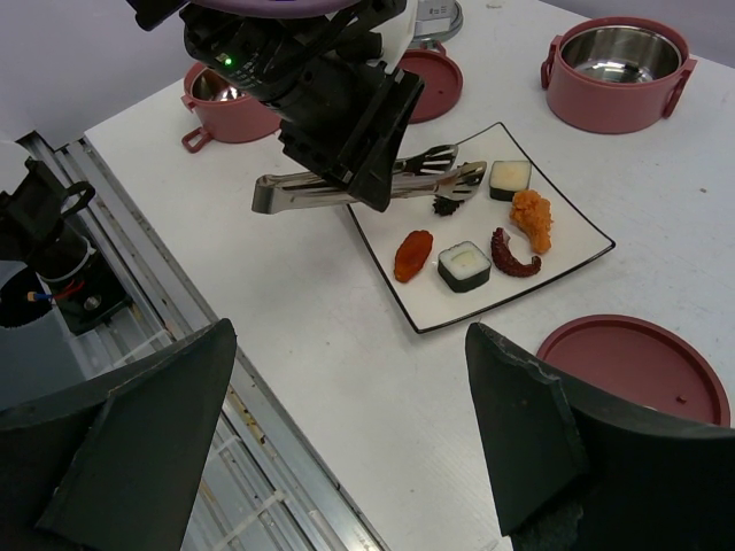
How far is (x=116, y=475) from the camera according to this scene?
0.262ft

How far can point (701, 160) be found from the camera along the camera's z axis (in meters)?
0.504

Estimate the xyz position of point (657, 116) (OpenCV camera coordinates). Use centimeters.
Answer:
(34.8, -20.0, 53.5)

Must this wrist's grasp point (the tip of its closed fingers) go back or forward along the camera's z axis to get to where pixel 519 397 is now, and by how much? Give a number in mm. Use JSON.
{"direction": "back", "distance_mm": 52}

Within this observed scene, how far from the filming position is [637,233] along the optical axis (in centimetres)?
46.3

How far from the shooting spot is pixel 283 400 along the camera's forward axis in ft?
1.370

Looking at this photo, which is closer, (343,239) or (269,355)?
(269,355)

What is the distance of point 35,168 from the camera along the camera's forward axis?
43.7 centimetres

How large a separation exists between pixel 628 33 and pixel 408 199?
35.9 cm

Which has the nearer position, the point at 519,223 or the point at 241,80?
the point at 241,80

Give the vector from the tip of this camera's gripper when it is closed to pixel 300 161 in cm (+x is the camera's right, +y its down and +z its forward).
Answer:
(-4.6, -11.0, 19.7)

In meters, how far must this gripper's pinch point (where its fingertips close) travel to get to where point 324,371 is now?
0.289

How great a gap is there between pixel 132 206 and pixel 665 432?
0.664 m

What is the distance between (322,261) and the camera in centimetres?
50.0

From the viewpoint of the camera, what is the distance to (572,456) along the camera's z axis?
0.237ft

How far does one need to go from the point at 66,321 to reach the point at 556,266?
526 mm

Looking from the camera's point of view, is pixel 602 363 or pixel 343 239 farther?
pixel 343 239

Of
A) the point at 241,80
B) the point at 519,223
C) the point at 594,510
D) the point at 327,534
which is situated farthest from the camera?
the point at 519,223

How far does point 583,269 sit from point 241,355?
1.164ft

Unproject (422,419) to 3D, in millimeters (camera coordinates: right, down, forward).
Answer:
(47, 119, 390)

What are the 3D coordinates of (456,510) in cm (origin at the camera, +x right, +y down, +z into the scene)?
(6.9, 17.8, 34.9)

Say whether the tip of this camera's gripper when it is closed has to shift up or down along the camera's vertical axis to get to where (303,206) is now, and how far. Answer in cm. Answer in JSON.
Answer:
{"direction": "up", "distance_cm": 7.8}

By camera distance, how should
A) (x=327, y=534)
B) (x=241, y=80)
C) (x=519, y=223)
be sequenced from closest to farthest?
(x=241, y=80) < (x=327, y=534) < (x=519, y=223)

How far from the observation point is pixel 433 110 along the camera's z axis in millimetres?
604

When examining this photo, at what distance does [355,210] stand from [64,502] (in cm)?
46.1

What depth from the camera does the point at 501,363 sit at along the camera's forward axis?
11.1 centimetres
